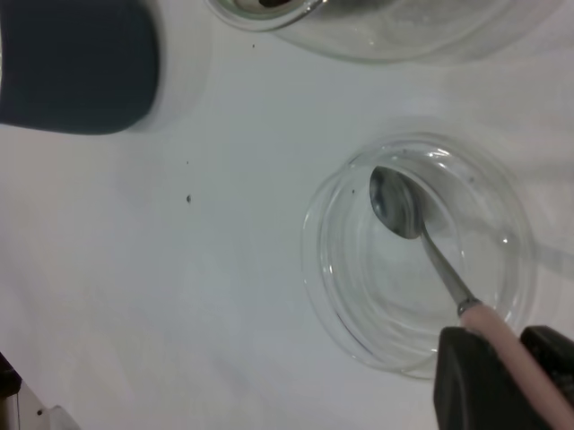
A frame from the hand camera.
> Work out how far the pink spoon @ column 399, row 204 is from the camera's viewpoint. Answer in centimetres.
~20.4 centimetres.
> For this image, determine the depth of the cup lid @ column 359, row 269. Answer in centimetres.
~22.5 centimetres.
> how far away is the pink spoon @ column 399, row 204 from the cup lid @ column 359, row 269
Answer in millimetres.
~36 millimetres.
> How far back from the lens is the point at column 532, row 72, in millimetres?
~166 millimetres.
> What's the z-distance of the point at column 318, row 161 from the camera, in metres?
~0.238 metres.
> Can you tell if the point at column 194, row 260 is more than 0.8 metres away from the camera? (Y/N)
N.
